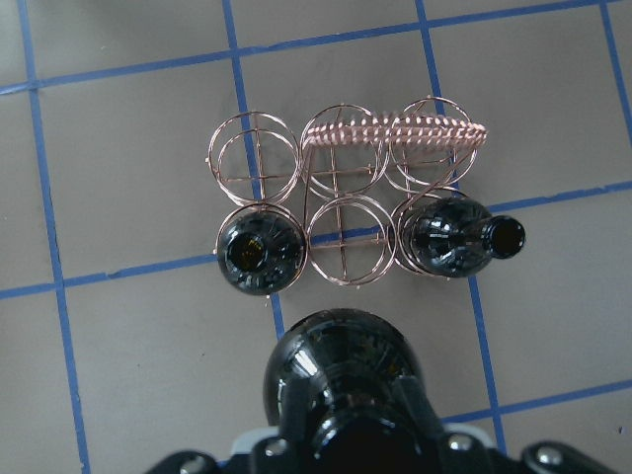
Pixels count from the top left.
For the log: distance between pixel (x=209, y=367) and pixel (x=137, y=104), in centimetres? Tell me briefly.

I'd say 32.4 cm.

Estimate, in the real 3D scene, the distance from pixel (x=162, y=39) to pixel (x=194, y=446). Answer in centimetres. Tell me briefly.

They're about 48.5 cm apart.

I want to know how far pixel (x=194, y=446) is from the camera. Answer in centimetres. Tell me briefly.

Approximately 52.9 cm.

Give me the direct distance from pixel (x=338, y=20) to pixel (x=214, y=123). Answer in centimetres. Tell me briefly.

roughly 19.8 cm

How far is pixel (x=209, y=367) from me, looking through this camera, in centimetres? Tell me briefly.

Maybe 53.4 cm.

